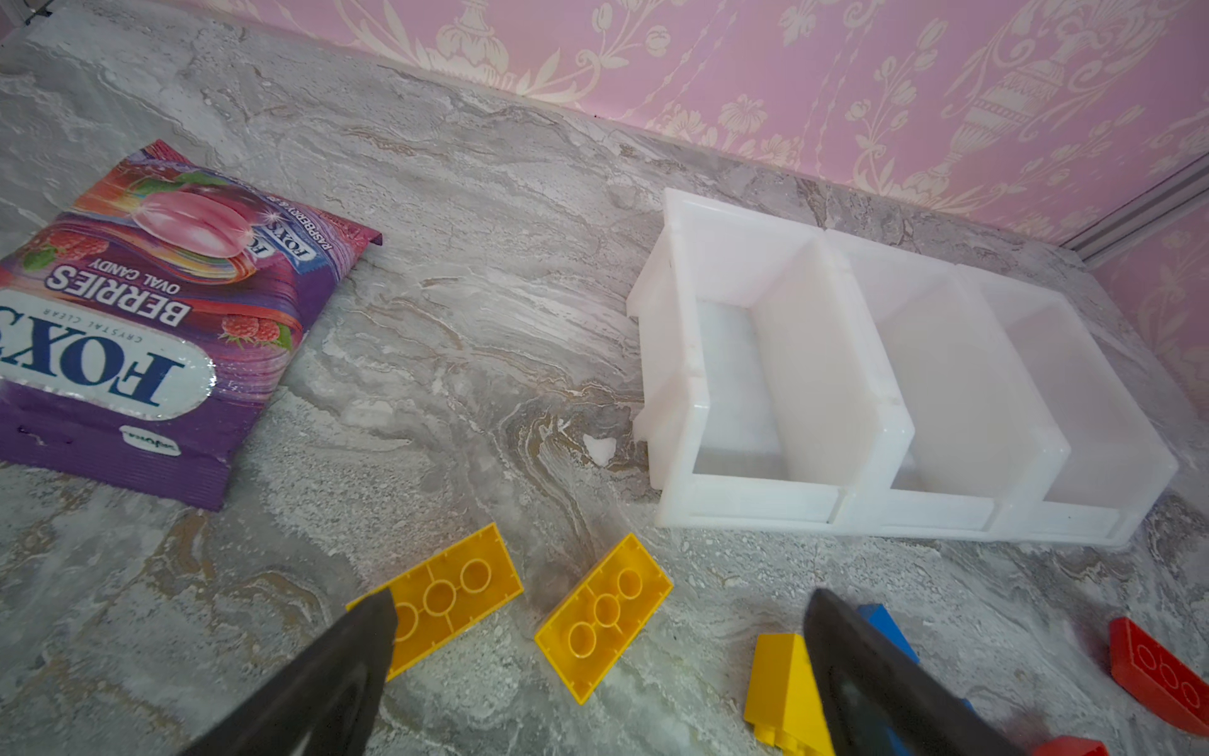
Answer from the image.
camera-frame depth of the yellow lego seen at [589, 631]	8 inches.
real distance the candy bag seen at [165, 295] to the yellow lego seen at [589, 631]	10 inches.
